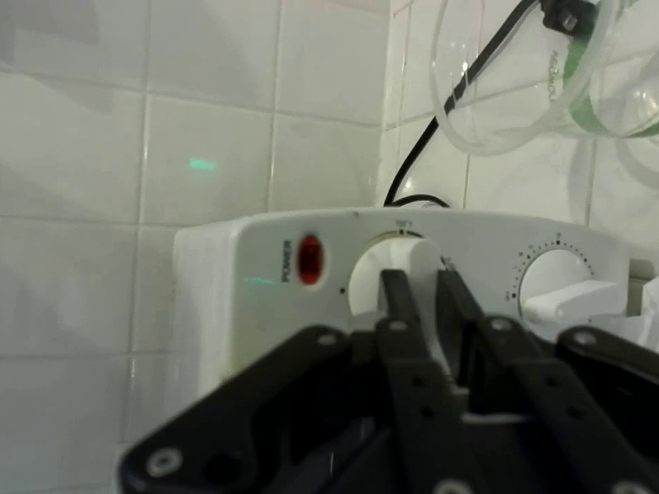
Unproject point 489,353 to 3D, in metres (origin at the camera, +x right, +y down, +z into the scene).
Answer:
(0.037, 0.025, 0.117)

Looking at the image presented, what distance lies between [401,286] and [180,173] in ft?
1.13

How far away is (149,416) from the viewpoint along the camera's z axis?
45.2 cm

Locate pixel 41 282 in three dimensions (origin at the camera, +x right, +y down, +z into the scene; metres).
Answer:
(-0.235, 0.029, 0.413)

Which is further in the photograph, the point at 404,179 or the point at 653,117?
the point at 404,179

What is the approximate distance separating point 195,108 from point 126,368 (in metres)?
0.24

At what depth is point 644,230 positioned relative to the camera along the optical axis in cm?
25.1

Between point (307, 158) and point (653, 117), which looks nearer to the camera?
point (653, 117)

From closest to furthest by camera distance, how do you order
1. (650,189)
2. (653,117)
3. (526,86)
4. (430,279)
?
(430,279) < (653,117) < (650,189) < (526,86)

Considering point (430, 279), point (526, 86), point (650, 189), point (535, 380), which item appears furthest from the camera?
point (526, 86)

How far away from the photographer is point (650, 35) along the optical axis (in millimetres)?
253

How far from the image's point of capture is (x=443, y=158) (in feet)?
1.38

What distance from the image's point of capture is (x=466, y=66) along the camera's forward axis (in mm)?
391

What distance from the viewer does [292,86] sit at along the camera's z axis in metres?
0.48

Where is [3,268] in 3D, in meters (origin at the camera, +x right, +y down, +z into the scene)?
(-0.259, 0.017, 0.403)

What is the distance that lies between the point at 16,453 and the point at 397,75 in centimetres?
47.9

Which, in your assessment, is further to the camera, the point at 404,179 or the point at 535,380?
the point at 404,179

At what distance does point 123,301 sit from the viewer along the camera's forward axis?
0.44m

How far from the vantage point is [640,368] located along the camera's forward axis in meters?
0.11

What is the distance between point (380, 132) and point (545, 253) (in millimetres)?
349

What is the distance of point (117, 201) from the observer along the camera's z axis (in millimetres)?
431

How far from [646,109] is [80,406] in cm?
45.9

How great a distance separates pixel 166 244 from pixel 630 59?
14.47 inches
